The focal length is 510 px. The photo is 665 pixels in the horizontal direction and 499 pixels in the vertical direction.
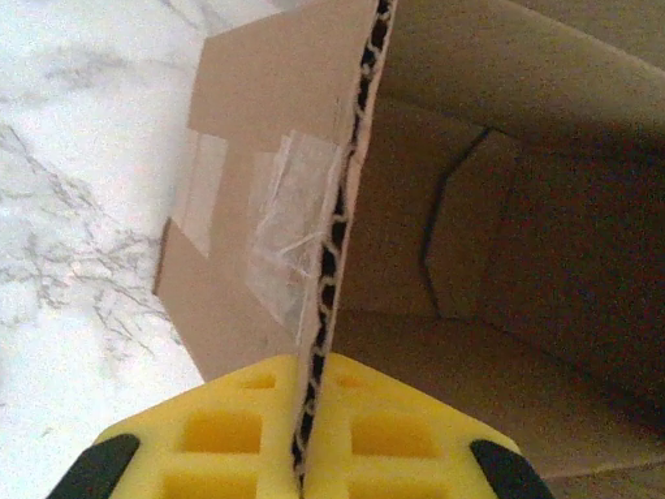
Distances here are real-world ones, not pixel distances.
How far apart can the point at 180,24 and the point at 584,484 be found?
0.304m

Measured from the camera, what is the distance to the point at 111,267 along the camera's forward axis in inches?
10.07

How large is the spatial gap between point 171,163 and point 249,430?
23.4 centimetres

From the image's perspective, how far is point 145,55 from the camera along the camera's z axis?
0.279 metres

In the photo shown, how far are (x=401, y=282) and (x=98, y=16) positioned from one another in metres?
0.235

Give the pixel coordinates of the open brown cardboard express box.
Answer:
(509, 241)

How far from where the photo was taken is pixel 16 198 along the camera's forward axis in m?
0.237

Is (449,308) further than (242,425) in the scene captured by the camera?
Yes

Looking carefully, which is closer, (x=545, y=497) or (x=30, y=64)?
(x=545, y=497)

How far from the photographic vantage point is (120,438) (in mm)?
64

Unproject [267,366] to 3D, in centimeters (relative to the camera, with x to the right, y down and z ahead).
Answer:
(-1.1, 1.9, 8.6)

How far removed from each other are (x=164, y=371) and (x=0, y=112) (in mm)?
154

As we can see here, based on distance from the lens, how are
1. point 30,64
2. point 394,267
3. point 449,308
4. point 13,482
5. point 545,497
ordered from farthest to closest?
1. point 449,308
2. point 394,267
3. point 30,64
4. point 13,482
5. point 545,497

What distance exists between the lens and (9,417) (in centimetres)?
22.5

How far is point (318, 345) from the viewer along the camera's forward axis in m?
0.068

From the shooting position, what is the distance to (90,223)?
0.253m

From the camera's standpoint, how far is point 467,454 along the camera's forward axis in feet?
0.208

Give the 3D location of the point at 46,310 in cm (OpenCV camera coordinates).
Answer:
(-13.8, 3.0, 23.8)
